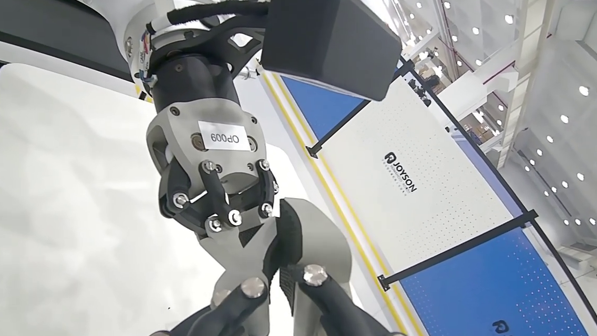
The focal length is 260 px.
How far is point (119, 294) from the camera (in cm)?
26.4
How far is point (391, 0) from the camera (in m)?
4.652
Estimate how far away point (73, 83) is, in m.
0.353
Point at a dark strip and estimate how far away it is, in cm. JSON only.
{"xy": [403, 70], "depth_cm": 163.2}
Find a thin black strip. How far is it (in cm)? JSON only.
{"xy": [518, 222], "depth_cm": 138.6}
